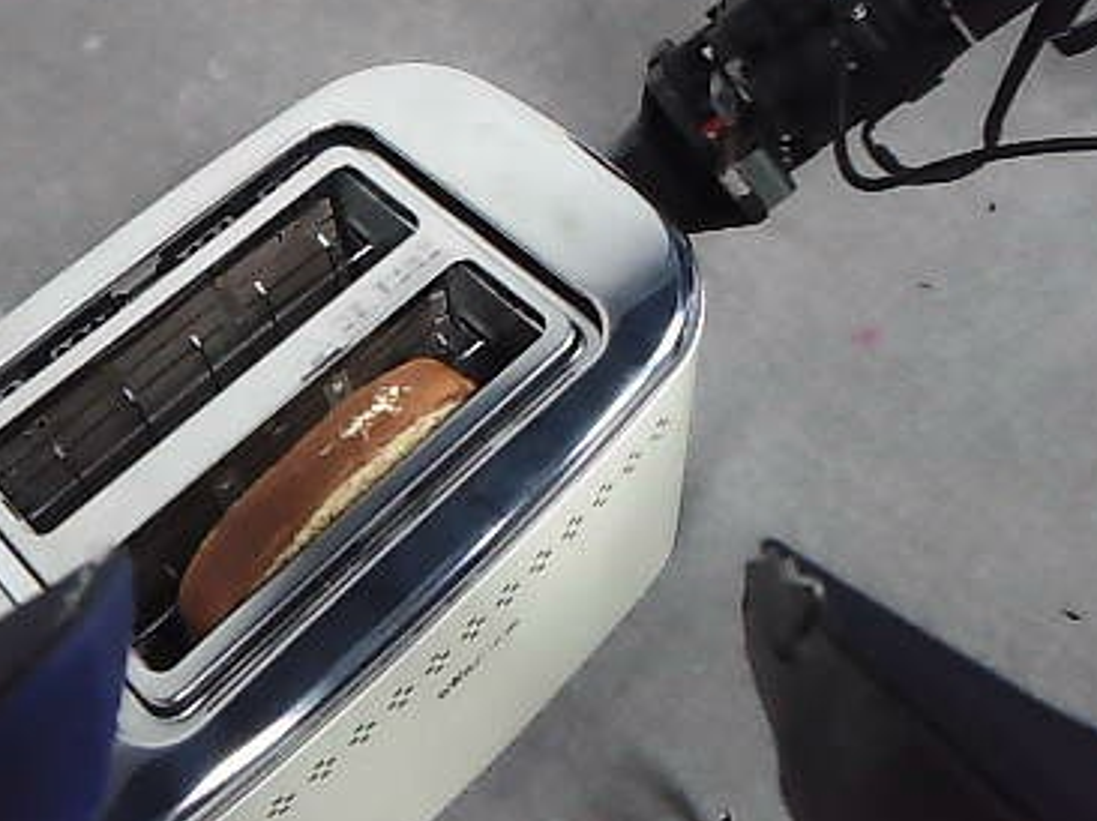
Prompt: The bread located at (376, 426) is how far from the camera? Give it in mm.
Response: 373 mm

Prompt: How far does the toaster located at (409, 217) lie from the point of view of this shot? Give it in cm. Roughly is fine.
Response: 41 cm

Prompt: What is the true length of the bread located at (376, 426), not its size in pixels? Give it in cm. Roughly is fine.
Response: 10 cm

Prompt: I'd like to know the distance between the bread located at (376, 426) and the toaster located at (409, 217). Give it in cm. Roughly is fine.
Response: 7 cm

